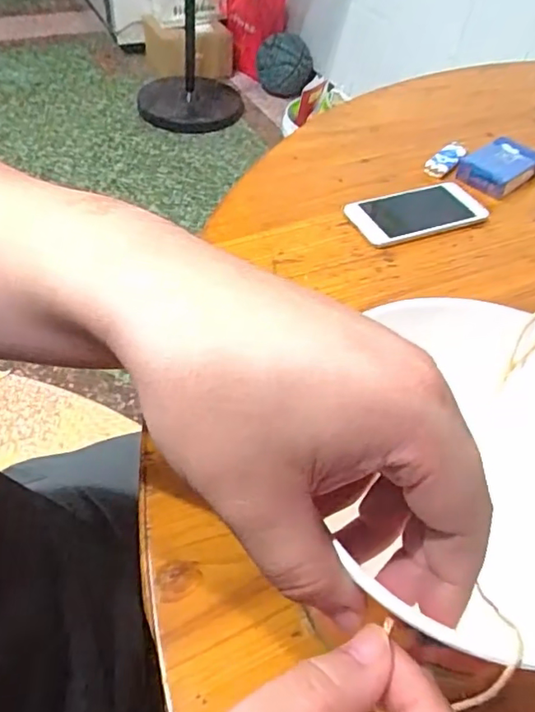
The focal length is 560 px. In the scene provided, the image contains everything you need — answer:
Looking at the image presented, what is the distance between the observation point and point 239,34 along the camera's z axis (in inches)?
97.89

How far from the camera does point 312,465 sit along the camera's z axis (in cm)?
16.5

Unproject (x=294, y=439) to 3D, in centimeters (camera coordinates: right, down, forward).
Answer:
(0.8, 2.4, 16.2)

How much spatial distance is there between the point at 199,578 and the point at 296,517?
16.6 centimetres

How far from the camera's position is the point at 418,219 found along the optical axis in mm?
538

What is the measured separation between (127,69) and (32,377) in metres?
1.77

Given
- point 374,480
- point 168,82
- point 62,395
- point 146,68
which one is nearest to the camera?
point 374,480

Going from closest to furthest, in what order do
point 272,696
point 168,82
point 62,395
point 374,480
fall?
point 272,696, point 374,480, point 62,395, point 168,82

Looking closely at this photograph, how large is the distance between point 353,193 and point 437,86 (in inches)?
11.00

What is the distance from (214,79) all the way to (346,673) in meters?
2.59

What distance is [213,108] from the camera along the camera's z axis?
227.3 cm

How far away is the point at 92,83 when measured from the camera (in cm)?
251.1

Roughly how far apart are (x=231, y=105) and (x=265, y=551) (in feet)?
7.99

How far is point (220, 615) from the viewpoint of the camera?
0.30 meters

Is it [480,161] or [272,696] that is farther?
[480,161]

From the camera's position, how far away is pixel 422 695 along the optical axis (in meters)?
0.17

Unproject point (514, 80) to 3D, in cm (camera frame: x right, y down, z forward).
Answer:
(32.8, -36.8, 75.0)

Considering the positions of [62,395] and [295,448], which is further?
[62,395]

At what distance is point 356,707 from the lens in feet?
0.54

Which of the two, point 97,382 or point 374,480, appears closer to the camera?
point 374,480

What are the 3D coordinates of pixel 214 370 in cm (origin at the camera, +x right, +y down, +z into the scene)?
(-1.5, 0.4, 16.3)

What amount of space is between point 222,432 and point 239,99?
248.5 centimetres

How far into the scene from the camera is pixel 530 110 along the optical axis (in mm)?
718
